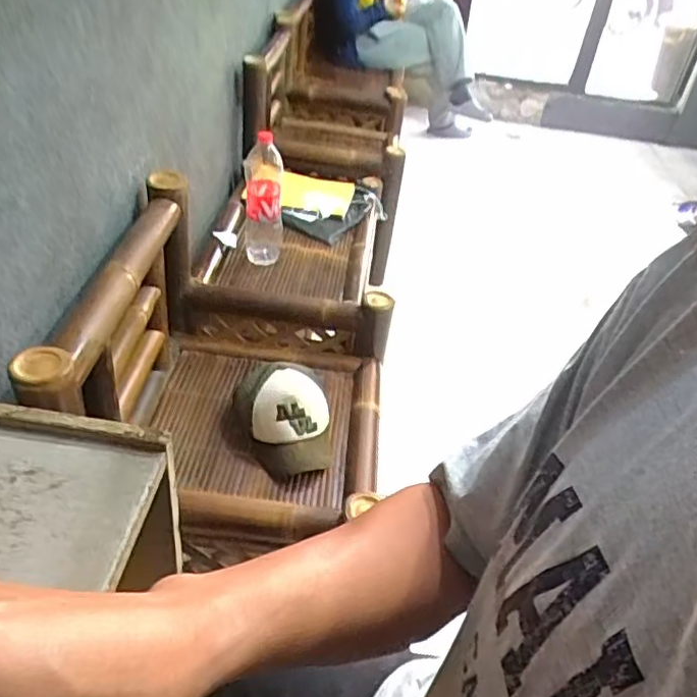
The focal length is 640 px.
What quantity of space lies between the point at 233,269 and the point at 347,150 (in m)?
0.738

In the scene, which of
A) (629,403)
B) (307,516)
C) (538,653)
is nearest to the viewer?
(538,653)

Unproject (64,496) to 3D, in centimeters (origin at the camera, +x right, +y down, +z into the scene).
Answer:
(-16.2, 8.4, 36.4)

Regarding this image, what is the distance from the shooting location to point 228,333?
1.363 m

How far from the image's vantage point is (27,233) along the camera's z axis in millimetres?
826

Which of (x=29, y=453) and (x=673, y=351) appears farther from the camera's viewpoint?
(x=29, y=453)

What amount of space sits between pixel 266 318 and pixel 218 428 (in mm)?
302

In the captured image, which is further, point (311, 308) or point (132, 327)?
point (311, 308)

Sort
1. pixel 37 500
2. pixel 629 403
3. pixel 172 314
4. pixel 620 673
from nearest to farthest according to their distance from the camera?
pixel 620 673, pixel 629 403, pixel 37 500, pixel 172 314

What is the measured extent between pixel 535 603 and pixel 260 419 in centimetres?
88.0

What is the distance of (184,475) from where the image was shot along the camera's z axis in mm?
1136

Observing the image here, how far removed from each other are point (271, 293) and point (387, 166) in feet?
2.318

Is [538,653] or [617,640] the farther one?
[538,653]

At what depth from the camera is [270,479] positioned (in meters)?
1.108

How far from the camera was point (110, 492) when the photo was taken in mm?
369

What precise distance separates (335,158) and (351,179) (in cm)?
12.7

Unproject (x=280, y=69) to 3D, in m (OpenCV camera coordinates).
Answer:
(-0.231, -0.948, 2.176)

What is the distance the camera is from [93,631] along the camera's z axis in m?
0.219

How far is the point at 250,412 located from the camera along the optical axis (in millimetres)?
1166

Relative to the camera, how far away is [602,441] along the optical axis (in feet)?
0.968

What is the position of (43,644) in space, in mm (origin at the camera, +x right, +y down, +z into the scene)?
(-96, 94, 201)

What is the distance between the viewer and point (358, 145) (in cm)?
211.1

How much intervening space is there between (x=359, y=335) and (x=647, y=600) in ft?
3.931
